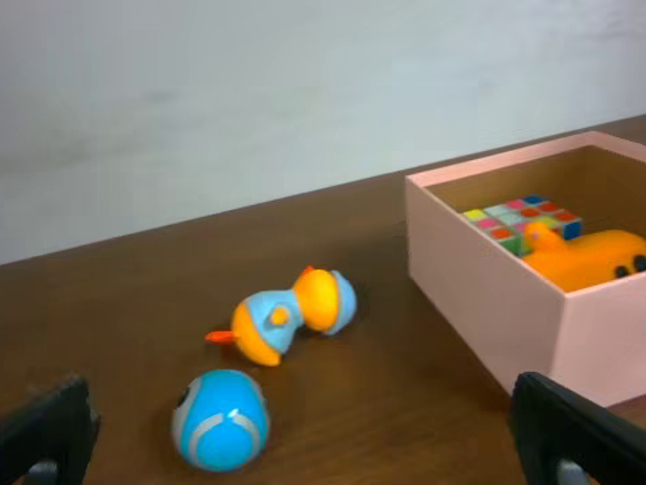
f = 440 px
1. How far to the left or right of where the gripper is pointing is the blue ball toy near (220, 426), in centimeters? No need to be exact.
left by 5 centimeters
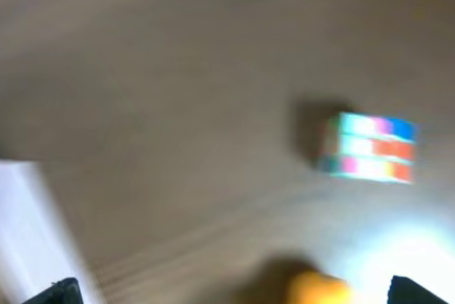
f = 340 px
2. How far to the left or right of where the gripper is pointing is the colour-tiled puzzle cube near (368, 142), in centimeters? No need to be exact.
right by 13 centimeters
